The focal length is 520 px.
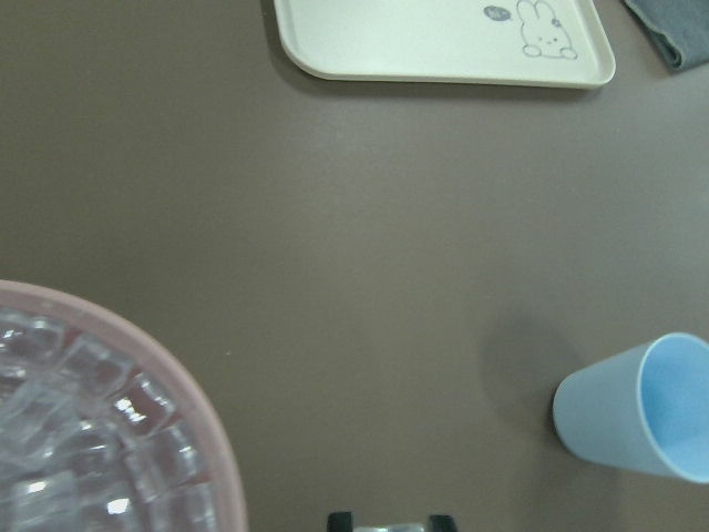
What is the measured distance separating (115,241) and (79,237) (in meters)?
0.019

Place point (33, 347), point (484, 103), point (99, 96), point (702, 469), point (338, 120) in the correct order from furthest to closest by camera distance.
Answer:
point (484, 103)
point (338, 120)
point (99, 96)
point (702, 469)
point (33, 347)

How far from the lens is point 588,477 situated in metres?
0.338

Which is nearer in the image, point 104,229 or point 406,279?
point 104,229

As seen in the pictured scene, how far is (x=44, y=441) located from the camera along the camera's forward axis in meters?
0.187

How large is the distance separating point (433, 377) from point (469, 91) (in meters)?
0.234

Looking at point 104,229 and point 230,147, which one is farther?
point 230,147

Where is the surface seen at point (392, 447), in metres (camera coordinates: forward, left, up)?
(0.303, -0.022, -0.105)

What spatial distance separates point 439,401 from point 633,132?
1.046ft

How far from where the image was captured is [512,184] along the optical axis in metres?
0.398

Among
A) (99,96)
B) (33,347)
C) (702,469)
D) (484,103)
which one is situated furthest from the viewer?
(484,103)

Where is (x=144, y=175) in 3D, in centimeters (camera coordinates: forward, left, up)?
(30.9, 12.6, 5.6)

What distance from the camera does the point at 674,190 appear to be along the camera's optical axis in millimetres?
456

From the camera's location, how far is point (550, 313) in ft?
1.215

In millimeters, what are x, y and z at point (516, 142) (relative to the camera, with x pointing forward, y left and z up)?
(414, -130, 102)

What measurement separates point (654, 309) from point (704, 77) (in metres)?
0.290

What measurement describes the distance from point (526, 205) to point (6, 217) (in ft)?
1.121

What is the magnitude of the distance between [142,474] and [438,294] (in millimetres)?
212

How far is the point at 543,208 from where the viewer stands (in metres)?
0.400

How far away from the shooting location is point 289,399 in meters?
0.293

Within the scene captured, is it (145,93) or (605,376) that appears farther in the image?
(145,93)

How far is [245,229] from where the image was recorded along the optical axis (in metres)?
0.317

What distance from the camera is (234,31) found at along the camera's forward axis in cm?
36.2
